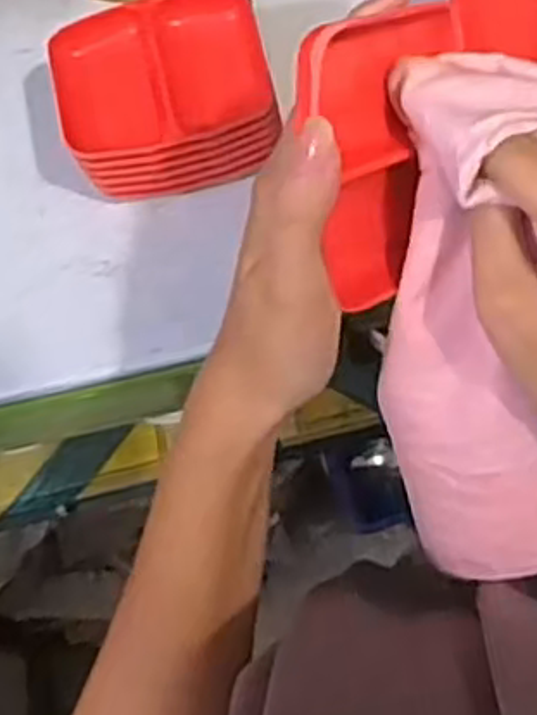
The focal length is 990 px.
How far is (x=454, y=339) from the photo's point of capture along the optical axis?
34.3 centimetres

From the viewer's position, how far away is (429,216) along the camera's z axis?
33.3cm

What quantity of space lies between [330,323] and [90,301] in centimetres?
21.5

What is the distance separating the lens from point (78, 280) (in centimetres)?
51.6

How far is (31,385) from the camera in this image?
1.674 ft

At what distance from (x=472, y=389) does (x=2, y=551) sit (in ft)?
1.649

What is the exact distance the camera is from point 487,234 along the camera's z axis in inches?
12.07

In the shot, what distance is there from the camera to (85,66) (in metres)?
0.465

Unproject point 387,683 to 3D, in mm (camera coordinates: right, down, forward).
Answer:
(37, 96, 314)

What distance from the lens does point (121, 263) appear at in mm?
514

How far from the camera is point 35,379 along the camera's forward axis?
51.1 cm

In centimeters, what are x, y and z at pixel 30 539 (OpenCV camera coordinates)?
(-16.7, 12.6, 77.6)

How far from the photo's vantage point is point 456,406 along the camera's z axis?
0.354 m

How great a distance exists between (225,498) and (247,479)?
0.010m

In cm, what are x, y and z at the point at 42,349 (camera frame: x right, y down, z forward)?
(-10.8, -0.6, 51.1)
